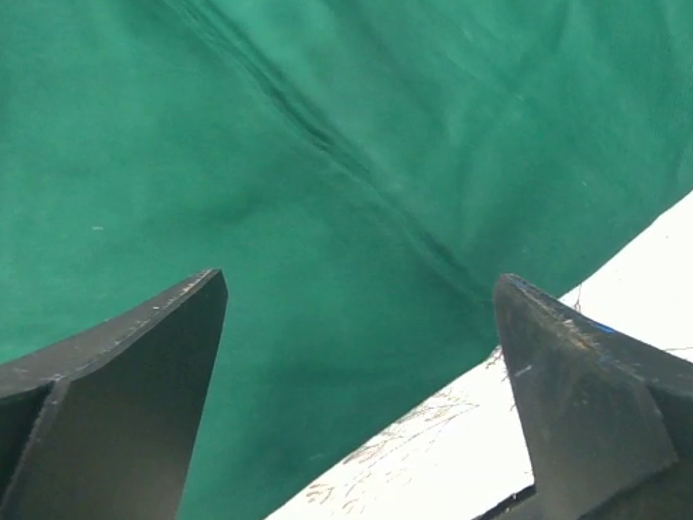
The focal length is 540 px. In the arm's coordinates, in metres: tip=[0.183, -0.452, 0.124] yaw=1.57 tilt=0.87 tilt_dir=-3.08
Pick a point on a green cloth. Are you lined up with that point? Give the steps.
Green cloth: pixel (368, 100)
Spot straight below the gripper: (367, 272)
Error right in the picture ≈ 0.001 m
Error up in the picture ≈ 0.058 m
Picture right, in the arm's axes = (cos(yaw), sin(yaw)) = (cos(1.57), sin(1.57)) = (0.001, 1.000)
Picture up, in the arm's axes = (-sin(yaw), cos(yaw)) = (-1.000, 0.001)
Move = error right * picture right + error up * picture up = 0.001 * (0.001, 1.000) + 0.058 * (-1.000, 0.001) = (-0.058, 0.001) m
New position = tip + move = (0.183, -0.452) + (-0.058, 0.001) = (0.125, -0.451) m
Distance to move = sqrt((-0.058)^2 + 0.001^2) = 0.058 m
Lined up (within 0.02 m)? 0.058 >= 0.02, so no
